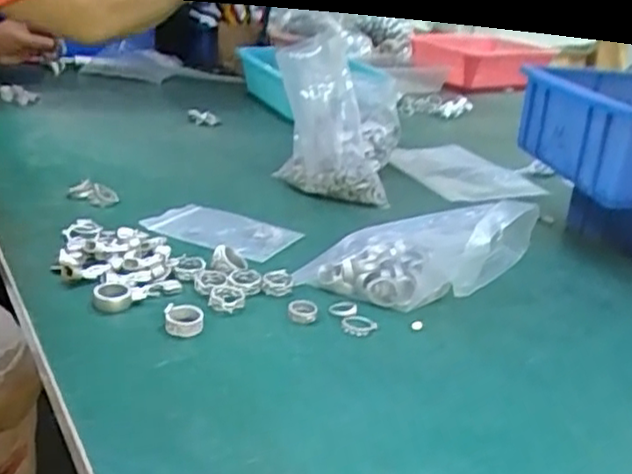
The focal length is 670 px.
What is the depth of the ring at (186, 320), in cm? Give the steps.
Edge pixels: (164, 321), (204, 321)
True size ≈ 2.6 cm
Size in the image = 204 - 164 = 40 px
Distance from the camera = focal length · true size / size in the image = 670 · 2.6 / 40 = 43.5 cm
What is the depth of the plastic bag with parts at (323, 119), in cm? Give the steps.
Edge pixels: (330, 31), (378, 207)
True size ≈ 20.0 cm
Size in the image = √((378 - 330)² + (207 - 31)²) = 182 px
Distance from the camera = focal length · true size / size in the image = 670 · 20.0 / 182 = 73.6 cm
